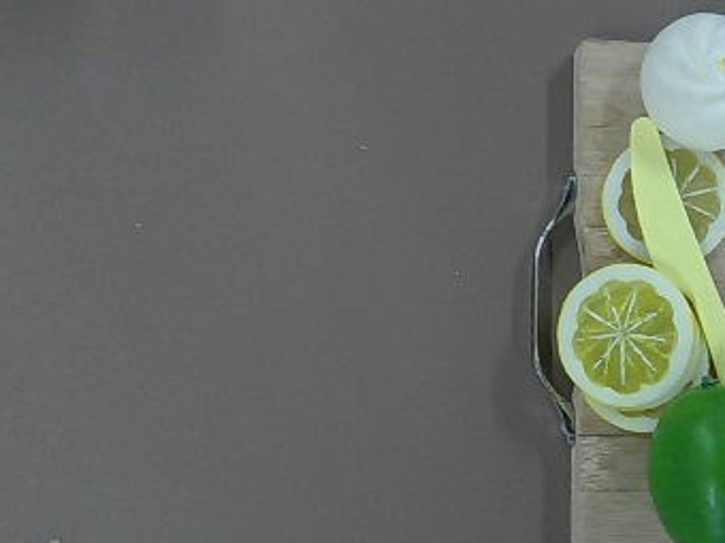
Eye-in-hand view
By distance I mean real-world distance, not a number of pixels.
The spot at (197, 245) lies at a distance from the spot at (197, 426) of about 7.6cm.
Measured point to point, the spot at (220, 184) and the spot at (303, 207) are 3.7cm apart.
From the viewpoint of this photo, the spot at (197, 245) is 43.8cm away.
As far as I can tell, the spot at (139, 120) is 44.3cm from the camera.
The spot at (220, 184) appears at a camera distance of 44.0cm.
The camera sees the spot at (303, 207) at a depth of 43.9cm.
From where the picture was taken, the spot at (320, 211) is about 43.9cm away.
